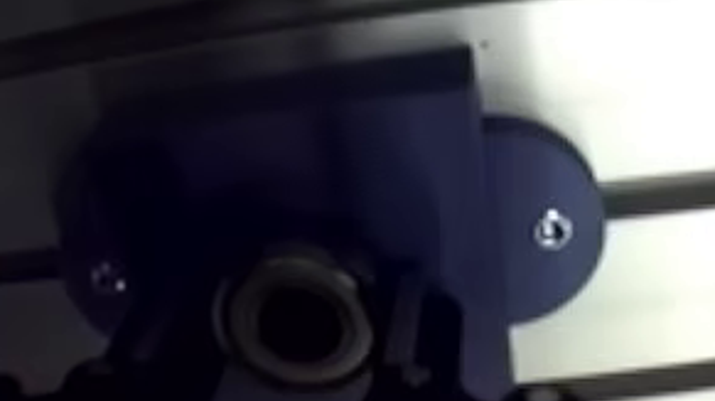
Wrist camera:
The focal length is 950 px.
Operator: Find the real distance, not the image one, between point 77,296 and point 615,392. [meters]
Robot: I'd say 0.129 meters.
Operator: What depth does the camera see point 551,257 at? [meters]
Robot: That's 0.189 meters.
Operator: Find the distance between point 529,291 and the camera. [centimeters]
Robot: Somewhere near 19.1 centimeters.
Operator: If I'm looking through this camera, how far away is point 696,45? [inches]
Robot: 6.9 inches, roughly.
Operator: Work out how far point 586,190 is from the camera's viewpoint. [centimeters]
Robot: Approximately 18.3 centimeters.
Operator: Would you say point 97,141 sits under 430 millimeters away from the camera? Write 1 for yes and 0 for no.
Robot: 1
